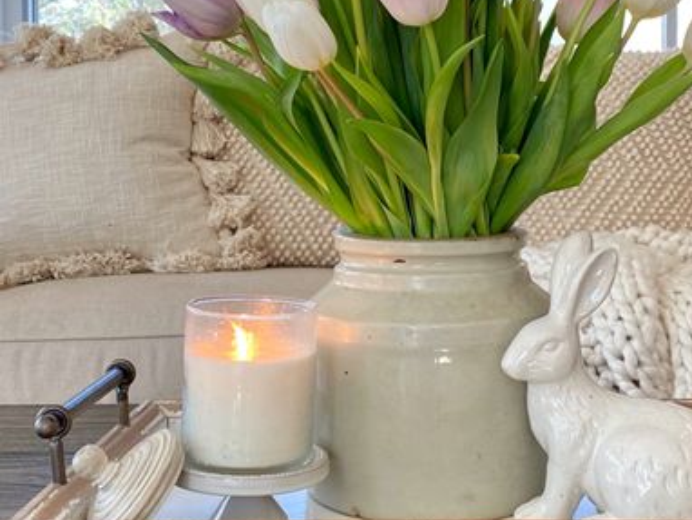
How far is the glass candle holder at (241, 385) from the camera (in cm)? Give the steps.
Edge pixels: (249, 298), (249, 473)
Real size ≈ 10.0 cm
Size in the image = 473 - 298 = 175 px
Focal length ≈ 1220 px
Depth = focal length * real size / size in the image = 1220 * 10.0 / 175 = 69.7 cm
